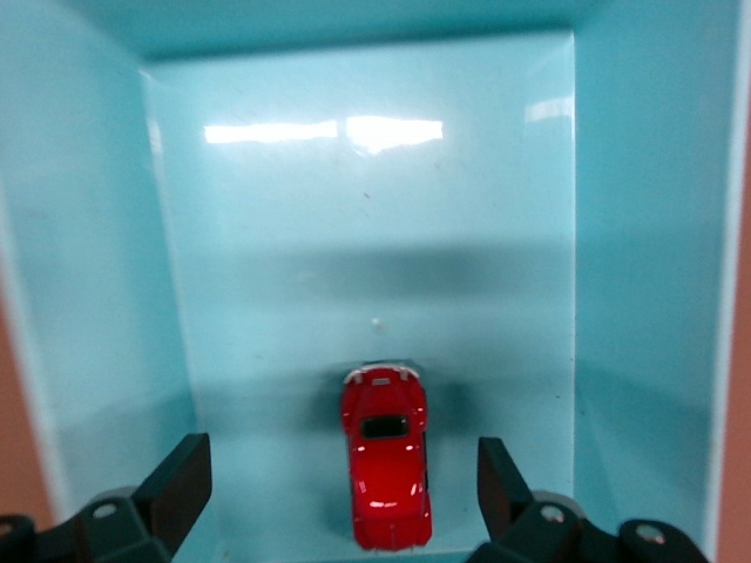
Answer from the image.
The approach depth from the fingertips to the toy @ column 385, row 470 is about 0.06 meters.
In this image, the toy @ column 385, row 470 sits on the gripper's right.
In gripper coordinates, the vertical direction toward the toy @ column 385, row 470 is down.
